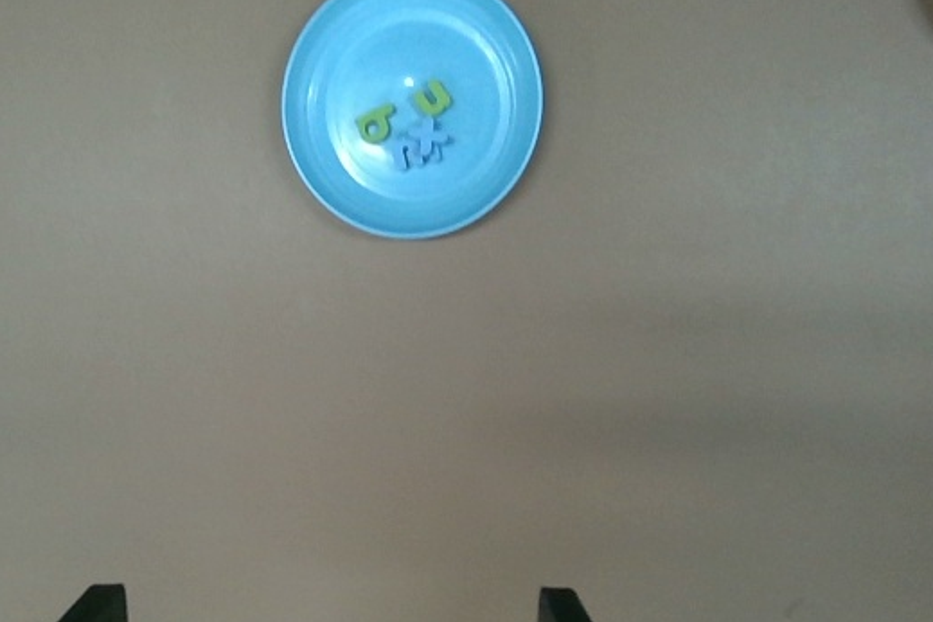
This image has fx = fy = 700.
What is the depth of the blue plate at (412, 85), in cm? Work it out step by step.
Actual span ≈ 19.8 cm
Edges: (283, 102), (542, 102)
Span in the image = 542 - 283 = 259 px
Distance = focal length × actual span / span in the image = 700 × 19.8 / 259 = 53.5 cm
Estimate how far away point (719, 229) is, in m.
0.550
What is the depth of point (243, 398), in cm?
60.7
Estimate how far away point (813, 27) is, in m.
0.519
